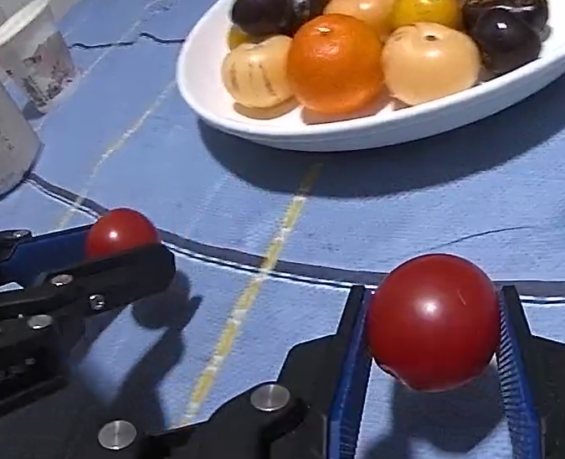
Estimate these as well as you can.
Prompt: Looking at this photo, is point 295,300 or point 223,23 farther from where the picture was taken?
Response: point 223,23

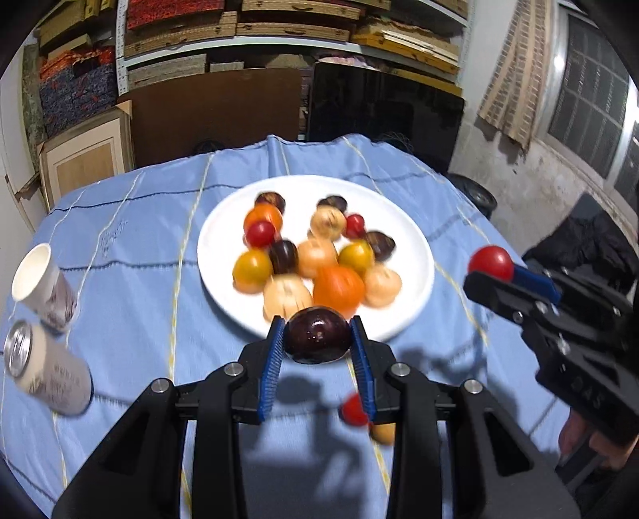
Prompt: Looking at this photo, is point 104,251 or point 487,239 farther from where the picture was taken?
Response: point 487,239

